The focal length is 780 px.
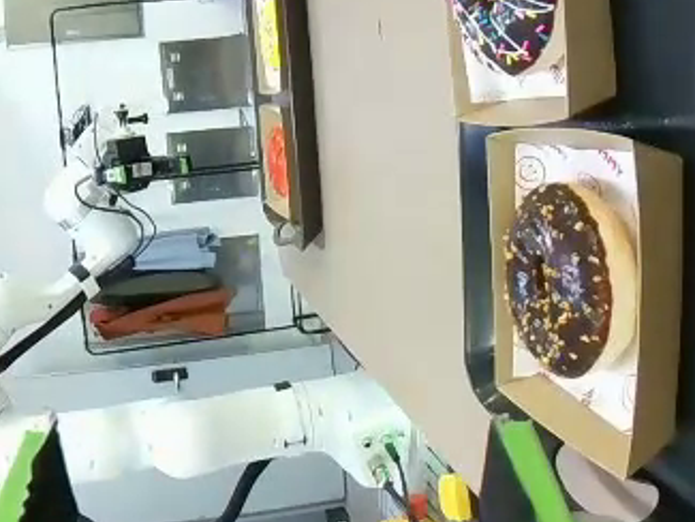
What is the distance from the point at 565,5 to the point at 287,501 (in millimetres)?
4687

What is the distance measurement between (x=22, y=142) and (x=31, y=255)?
670 mm

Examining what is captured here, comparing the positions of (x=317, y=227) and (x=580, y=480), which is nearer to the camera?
(x=580, y=480)

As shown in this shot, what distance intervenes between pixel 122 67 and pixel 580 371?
420.5 cm

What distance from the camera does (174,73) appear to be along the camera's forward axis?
4244 mm

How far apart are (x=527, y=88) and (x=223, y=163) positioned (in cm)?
418.1

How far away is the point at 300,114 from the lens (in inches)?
36.03

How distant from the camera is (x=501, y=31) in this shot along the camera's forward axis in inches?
14.07

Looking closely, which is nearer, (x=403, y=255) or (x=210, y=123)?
(x=403, y=255)

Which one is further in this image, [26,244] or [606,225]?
[26,244]

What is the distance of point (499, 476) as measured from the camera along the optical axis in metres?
0.12

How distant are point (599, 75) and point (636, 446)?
0.530 feet

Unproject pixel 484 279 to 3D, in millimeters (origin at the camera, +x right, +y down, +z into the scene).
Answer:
(83, 11, 465)

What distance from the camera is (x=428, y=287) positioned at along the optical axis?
620 millimetres

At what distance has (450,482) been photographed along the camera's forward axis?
3.082 ft

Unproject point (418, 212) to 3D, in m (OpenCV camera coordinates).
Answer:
(0.057, -0.038, 0.619)

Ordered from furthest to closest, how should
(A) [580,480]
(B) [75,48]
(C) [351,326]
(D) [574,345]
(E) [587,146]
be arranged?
(B) [75,48] → (C) [351,326] → (A) [580,480] → (D) [574,345] → (E) [587,146]

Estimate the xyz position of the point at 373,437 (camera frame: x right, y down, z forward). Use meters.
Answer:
(0.040, 0.259, 1.121)

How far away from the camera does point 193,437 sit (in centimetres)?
106.1

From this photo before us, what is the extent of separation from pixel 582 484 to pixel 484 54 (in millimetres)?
225

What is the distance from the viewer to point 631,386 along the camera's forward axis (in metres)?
0.32

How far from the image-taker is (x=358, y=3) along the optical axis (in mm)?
694

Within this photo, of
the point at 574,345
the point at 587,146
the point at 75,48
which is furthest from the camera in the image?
the point at 75,48
